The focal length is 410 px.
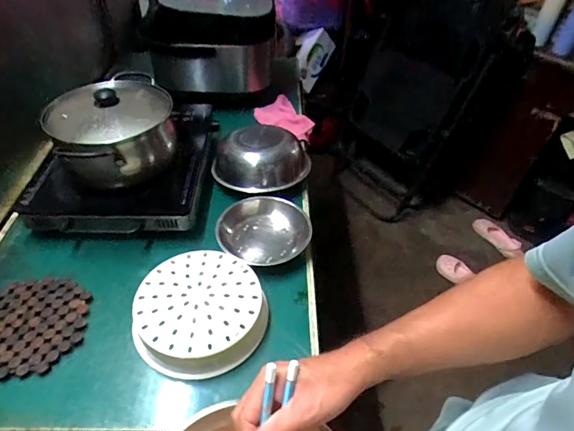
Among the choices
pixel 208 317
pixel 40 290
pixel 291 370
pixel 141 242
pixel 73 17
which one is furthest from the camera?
pixel 73 17

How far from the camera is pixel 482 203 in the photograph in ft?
7.498

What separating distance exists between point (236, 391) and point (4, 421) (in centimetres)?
30.6

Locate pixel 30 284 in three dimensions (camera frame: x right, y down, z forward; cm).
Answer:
(-43.8, 11.7, 69.5)

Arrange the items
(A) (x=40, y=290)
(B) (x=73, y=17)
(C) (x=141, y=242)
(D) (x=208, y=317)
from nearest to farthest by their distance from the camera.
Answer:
(D) (x=208, y=317)
(A) (x=40, y=290)
(C) (x=141, y=242)
(B) (x=73, y=17)

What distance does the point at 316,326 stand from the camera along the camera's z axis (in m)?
0.654

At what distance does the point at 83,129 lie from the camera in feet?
2.233

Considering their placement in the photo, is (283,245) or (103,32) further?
(103,32)

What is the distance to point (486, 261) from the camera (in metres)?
2.113

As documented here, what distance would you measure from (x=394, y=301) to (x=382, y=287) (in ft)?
0.286

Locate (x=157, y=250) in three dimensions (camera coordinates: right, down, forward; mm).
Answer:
(-244, 67, 768)

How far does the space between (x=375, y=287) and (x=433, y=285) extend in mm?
273

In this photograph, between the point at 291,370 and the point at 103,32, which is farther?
the point at 103,32

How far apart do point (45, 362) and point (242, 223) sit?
0.390 meters

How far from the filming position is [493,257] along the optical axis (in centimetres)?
211.8

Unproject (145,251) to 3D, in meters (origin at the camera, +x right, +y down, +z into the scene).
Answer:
(-0.265, 0.067, 0.762)

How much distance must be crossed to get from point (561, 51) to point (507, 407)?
176.2 cm

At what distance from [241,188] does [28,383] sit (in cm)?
49.0

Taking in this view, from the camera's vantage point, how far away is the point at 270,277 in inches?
27.53

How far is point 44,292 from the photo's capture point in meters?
0.673

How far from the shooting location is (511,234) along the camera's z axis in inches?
85.81

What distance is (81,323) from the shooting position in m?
0.639

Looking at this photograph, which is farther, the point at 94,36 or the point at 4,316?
the point at 94,36
